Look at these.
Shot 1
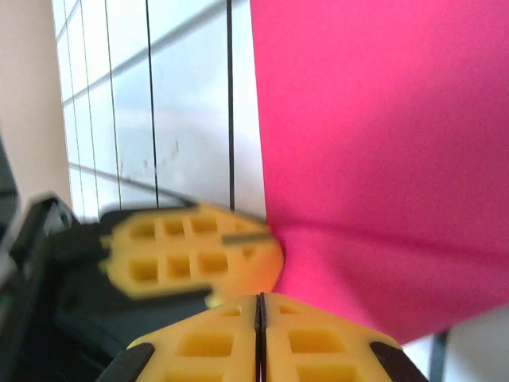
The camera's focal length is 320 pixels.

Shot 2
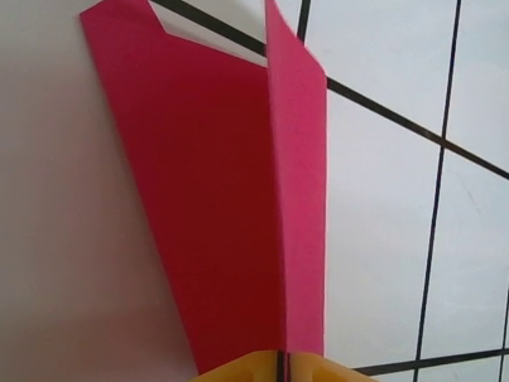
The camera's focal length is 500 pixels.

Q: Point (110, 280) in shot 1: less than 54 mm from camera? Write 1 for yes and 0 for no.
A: 0
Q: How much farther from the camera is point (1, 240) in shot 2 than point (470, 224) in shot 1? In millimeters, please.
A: 26 mm
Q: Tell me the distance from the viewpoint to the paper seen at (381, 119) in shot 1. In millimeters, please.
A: 92 mm
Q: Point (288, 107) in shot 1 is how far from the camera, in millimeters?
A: 121 mm
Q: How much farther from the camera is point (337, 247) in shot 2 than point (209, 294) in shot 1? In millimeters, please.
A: 74 mm
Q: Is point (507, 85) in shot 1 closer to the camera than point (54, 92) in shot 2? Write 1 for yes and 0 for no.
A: 1
